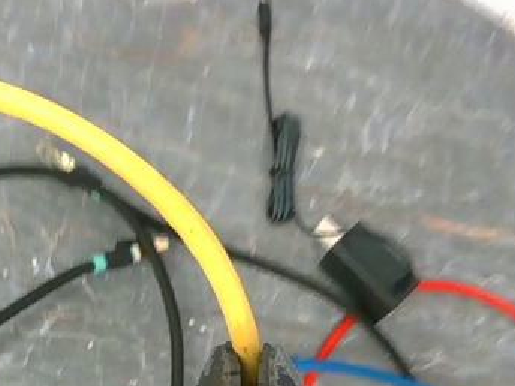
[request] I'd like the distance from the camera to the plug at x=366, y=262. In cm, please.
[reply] 35.2 cm
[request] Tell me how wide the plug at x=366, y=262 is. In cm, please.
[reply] 3.7 cm
